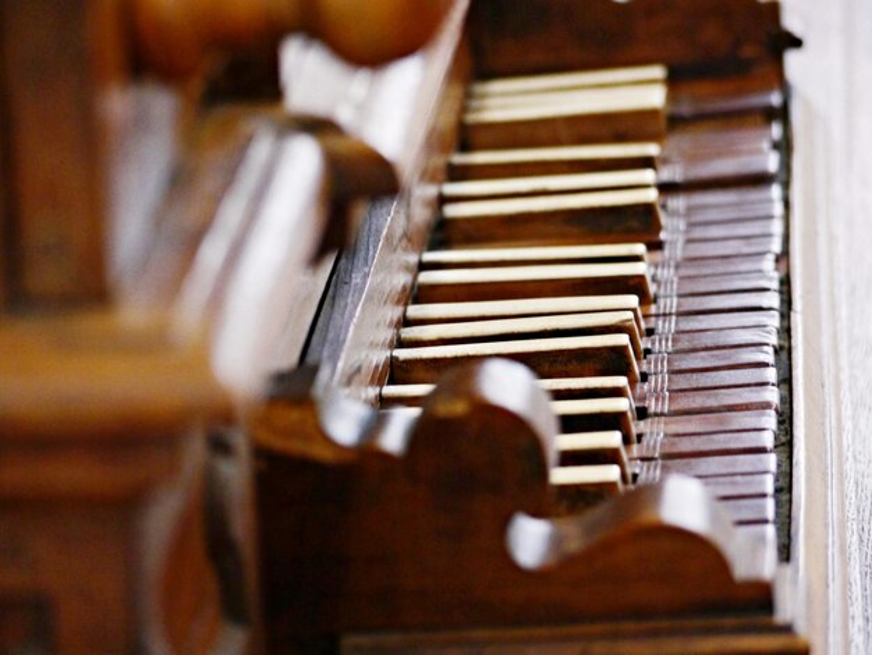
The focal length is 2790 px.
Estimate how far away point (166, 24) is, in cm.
60.6
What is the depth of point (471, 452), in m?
0.713
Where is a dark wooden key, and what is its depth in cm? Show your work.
Position in the image: (528, 354)
Edge pixels: (392, 360), (634, 357)
Size in the image = √((634 − 392)² + (360 − 357)²) = 242 px
Actual size ≈ 7.5 cm
Distance = focal length × actual size ÷ size in the image = 2790 × 7.5 ÷ 242 = 86.5 cm
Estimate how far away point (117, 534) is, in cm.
61.1
